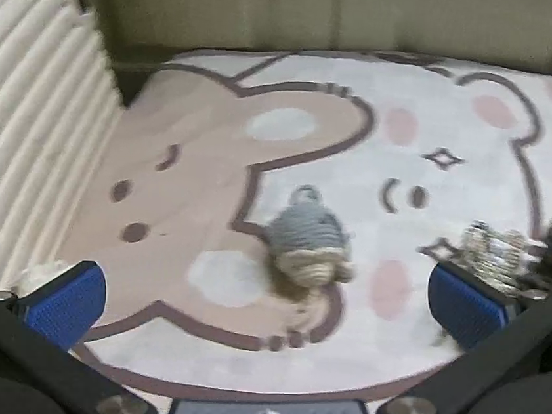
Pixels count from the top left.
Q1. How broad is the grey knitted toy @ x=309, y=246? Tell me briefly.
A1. To grasp the grey knitted toy @ x=309, y=246, the gripper must open about 5.3 cm.

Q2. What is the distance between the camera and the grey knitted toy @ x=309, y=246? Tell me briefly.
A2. The grey knitted toy @ x=309, y=246 sits 32.5 cm from the camera.

